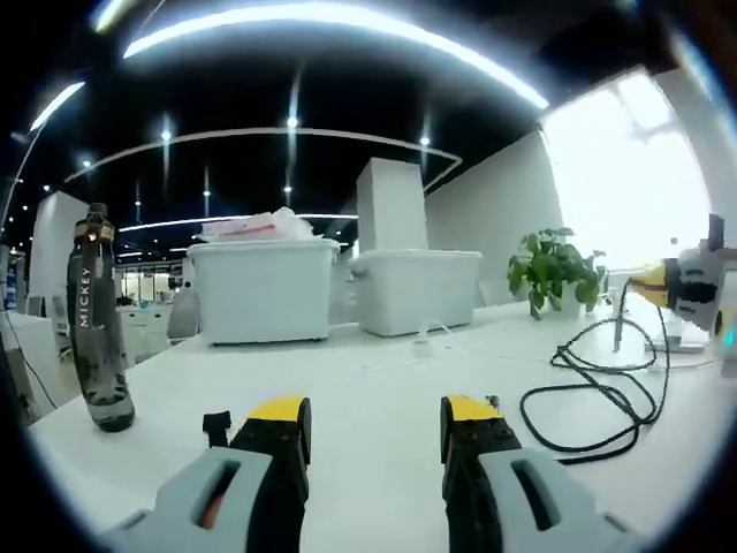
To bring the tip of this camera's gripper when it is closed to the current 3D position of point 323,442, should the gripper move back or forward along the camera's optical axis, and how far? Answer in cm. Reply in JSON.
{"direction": "forward", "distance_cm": 6.3}

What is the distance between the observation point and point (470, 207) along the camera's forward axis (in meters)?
3.397

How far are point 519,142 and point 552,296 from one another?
8.738 ft

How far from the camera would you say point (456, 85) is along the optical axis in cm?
183.7

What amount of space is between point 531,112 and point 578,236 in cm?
157.0

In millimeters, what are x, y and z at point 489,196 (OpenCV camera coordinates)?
(1574, -1166, 2967)

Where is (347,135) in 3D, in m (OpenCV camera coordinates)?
(-0.355, -1.754, 2.549)

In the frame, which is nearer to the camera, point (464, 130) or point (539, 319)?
point (539, 319)

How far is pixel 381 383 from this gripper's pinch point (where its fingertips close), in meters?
0.242

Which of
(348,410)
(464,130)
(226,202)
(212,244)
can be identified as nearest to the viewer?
(348,410)

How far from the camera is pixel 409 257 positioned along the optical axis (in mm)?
669

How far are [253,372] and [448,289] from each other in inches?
23.08

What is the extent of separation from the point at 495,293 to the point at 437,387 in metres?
1.289

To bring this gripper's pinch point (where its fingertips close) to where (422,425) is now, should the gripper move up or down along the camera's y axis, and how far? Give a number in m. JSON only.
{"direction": "down", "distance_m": 0.098}

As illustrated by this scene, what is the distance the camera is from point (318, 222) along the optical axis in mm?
5361

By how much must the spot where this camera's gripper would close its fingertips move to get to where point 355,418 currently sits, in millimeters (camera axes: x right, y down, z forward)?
(-21, 102, 112)

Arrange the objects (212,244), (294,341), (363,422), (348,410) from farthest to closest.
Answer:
(294,341) > (212,244) > (348,410) > (363,422)

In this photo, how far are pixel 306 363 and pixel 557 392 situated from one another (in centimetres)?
43.2

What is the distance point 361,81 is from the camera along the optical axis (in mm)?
1862

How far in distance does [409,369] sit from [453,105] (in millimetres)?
2890

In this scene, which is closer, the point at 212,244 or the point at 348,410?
the point at 348,410

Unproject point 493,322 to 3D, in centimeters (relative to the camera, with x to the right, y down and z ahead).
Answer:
(40.9, 14.5, 77.3)

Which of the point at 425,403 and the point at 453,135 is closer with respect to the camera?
the point at 425,403

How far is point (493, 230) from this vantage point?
2.954 metres

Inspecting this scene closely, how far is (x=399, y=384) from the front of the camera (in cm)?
33.3

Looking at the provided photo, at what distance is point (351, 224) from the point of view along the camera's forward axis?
18.080ft

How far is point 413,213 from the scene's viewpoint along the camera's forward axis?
3.149 metres
